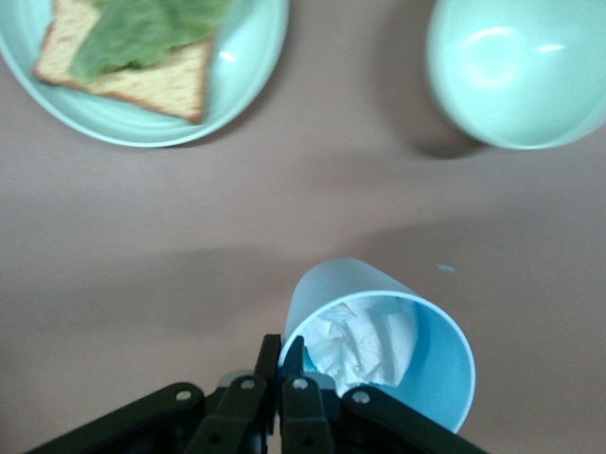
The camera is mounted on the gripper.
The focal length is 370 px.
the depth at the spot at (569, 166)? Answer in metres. The spot at (569, 166) is at a depth of 0.308 m.
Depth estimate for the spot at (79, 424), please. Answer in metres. The z-distance from the camera to the spot at (79, 424) is 0.332 m.
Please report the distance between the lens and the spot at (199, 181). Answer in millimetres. The spot at (199, 181) has a depth from the camera of 295 mm.
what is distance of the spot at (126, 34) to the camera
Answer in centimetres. The spot at (126, 34) lies at roughly 23.3 cm from the camera.
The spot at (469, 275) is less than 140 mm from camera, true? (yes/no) no
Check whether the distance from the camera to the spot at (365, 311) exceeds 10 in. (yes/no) no
